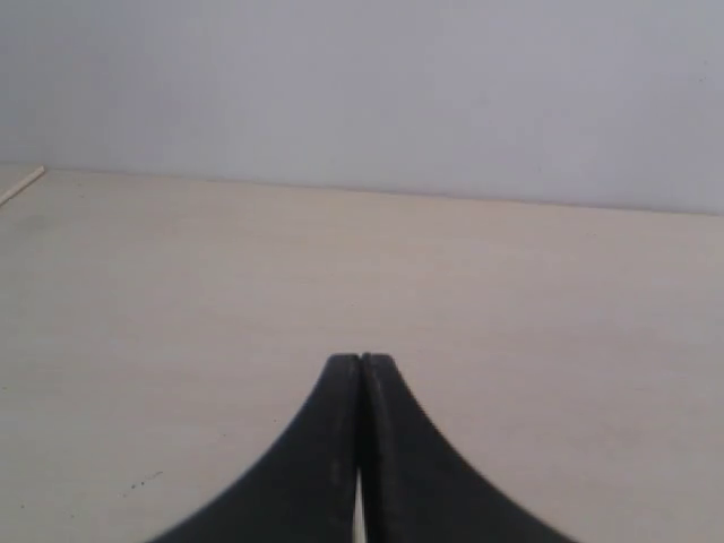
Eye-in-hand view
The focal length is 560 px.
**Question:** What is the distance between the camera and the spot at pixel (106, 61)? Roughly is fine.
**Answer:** 63 cm

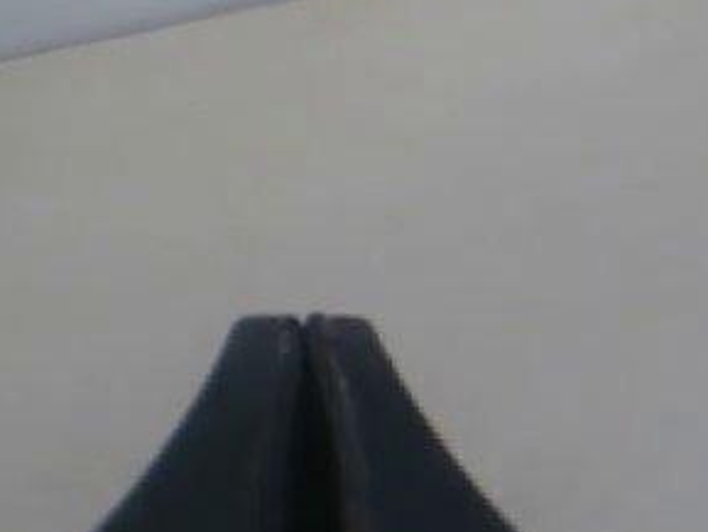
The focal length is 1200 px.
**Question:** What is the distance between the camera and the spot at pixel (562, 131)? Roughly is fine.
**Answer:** 65 cm

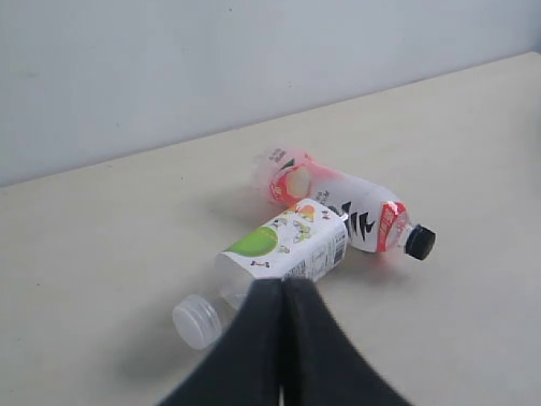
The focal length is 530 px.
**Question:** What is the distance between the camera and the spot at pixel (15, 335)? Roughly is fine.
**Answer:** 45 cm

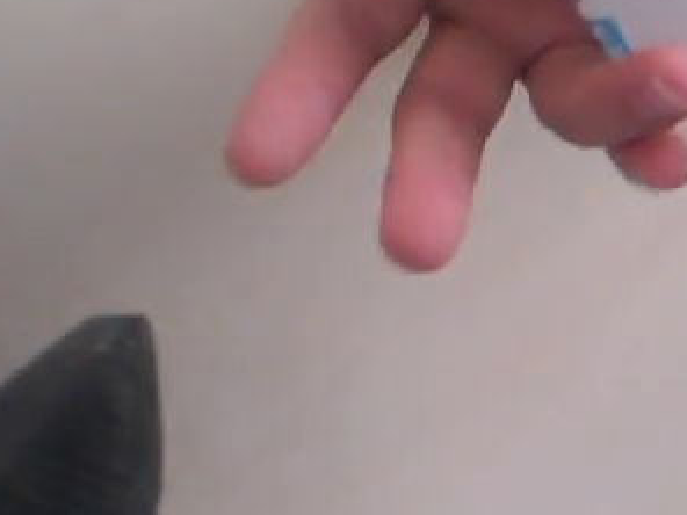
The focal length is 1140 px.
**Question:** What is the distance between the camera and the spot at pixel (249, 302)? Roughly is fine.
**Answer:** 35 cm

